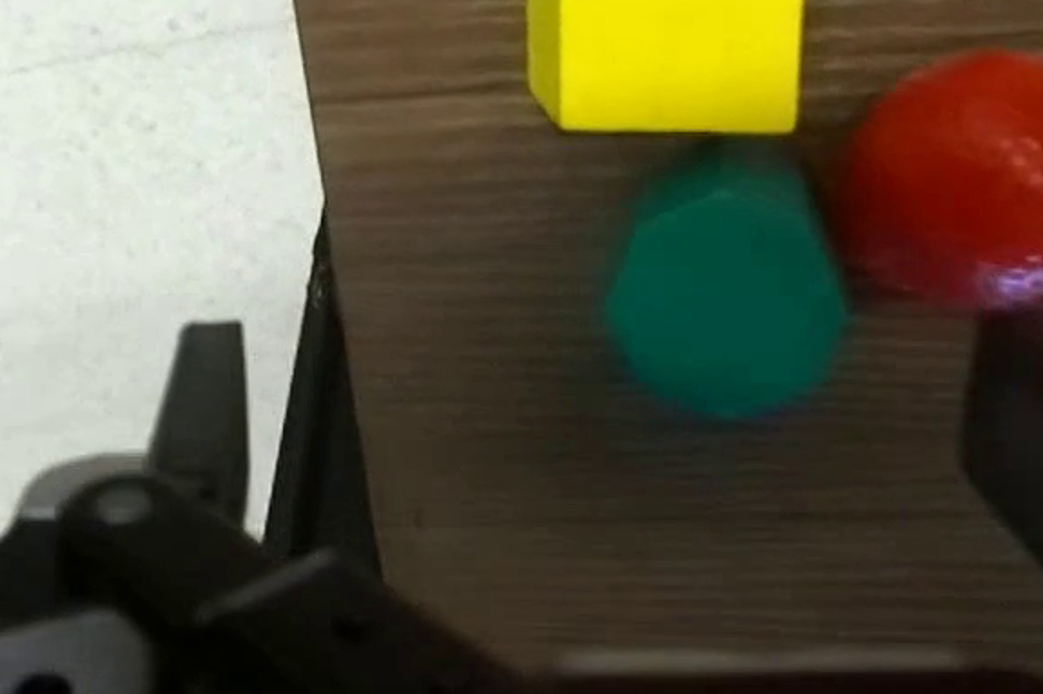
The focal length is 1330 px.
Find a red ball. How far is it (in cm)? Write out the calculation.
Location: (982, 202)
Edge pixels: (966, 306), (1006, 52)
Apparent size = sqrt((1006 - 966)^2 + (306 - 52)^2) = 257 px
True size ≈ 4.2 cm
Depth = focal length * true size / apparent size = 1330 * 4.2 / 257 = 21.7 cm
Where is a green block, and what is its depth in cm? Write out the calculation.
Location: (724, 289)
Edge pixels: (674, 173), (769, 412)
Apparent size = sqrt((769 - 674)^2 + (412 - 173)^2) = 257 px
True size ≈ 4.4 cm
Depth = focal length * true size / apparent size = 1330 * 4.4 / 257 = 22.8 cm
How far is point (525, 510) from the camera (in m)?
0.29
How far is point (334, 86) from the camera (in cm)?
26.7
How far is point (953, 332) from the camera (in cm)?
25.2
